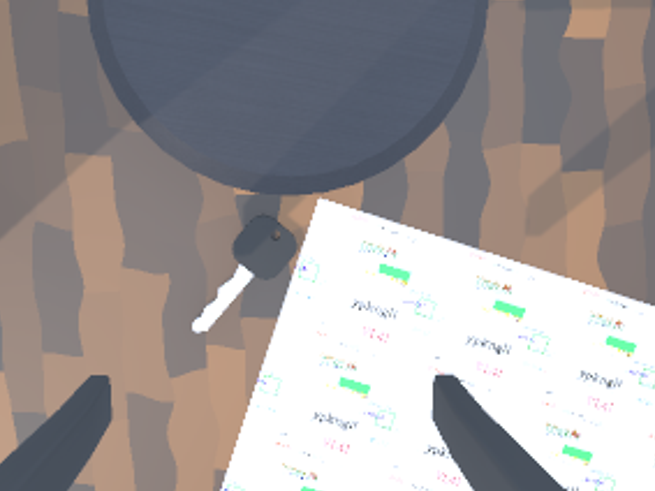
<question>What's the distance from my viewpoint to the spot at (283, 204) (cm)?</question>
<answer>20.3</answer>
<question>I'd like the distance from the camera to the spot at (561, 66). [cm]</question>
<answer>20.4</answer>
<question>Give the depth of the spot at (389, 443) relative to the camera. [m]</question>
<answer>0.230</answer>
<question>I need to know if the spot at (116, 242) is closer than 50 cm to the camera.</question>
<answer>yep</answer>
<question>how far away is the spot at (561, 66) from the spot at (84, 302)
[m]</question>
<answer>0.213</answer>
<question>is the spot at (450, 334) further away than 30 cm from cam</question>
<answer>nope</answer>
